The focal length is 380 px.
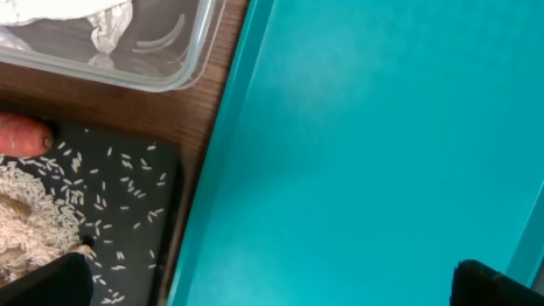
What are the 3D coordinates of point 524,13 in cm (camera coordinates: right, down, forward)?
(19.9, -11.0, 29.1)

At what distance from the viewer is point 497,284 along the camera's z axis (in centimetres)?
7.9

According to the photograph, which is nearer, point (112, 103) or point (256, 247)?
point (112, 103)

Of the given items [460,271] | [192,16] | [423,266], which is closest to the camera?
[460,271]

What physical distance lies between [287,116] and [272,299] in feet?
0.515

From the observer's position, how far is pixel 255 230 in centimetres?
30.9

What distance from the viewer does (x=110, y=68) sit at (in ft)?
0.834

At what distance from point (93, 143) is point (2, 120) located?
0.187 ft

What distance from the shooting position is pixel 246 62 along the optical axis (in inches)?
10.72

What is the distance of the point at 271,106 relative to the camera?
0.942 feet

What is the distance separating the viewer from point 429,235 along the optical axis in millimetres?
328

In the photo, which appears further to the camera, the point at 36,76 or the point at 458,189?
the point at 458,189

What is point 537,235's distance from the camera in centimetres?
33.2

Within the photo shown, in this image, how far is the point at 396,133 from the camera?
0.303 meters

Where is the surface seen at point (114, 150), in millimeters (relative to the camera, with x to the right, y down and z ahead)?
(-116, -2, 280)

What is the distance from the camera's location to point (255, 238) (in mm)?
311

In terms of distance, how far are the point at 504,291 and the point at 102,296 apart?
30.6 cm

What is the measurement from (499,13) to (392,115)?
4.47 inches

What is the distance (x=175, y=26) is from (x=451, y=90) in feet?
0.711

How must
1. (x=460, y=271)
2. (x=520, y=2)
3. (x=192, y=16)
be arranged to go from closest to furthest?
(x=460, y=271) < (x=192, y=16) < (x=520, y=2)

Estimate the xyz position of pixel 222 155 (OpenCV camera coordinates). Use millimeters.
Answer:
(-38, 2, 290)

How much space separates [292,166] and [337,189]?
0.043 m
